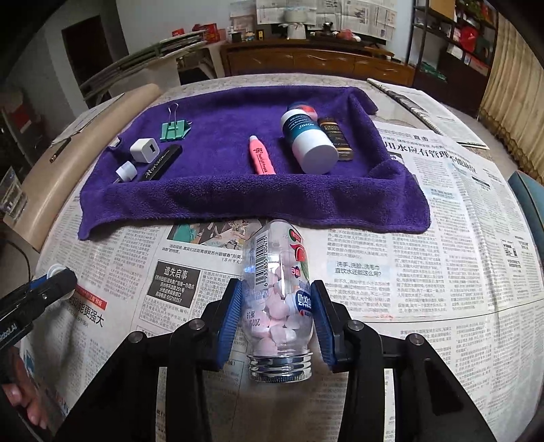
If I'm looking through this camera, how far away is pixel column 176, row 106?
That's 259 millimeters.
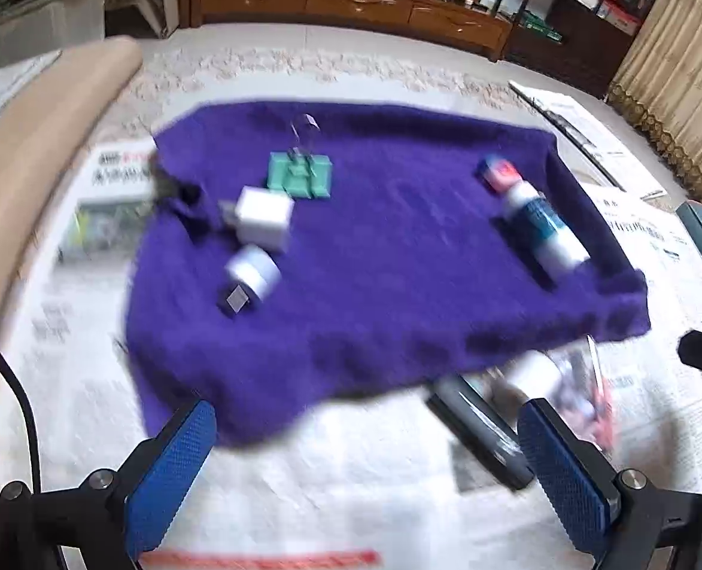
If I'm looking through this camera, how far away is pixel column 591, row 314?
That's 196 millimeters.
